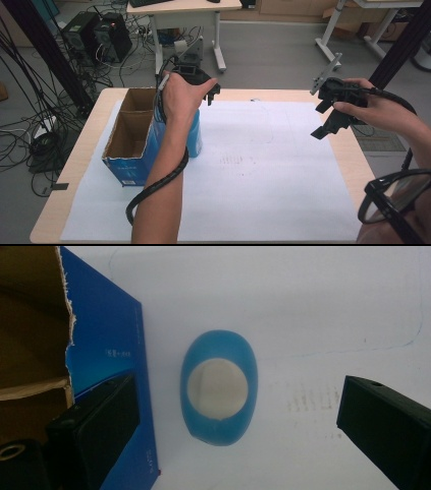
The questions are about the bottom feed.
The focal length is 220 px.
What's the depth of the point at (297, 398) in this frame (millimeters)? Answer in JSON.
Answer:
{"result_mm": 314}
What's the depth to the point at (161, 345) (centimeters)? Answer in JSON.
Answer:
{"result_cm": 31.6}
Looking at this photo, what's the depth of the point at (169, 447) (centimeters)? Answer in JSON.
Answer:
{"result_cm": 32.1}
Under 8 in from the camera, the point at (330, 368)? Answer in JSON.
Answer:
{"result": false}
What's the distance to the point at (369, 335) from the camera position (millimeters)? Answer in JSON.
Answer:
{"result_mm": 309}
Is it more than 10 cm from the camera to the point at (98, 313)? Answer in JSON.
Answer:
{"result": true}
